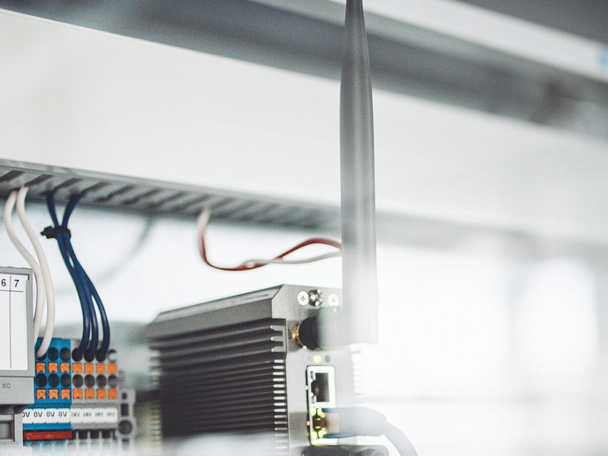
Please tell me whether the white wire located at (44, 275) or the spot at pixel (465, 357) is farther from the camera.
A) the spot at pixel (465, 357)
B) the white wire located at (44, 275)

A) the spot at pixel (465, 357)

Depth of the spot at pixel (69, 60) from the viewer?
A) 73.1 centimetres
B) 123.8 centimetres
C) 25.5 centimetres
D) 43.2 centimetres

D) 43.2 centimetres

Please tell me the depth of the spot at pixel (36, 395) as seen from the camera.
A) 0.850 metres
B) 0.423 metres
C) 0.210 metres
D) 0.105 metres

B) 0.423 metres

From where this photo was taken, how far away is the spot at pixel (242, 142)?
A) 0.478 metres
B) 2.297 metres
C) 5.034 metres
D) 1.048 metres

A) 0.478 metres

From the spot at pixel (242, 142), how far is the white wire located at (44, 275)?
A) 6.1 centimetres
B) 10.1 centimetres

B) 10.1 centimetres

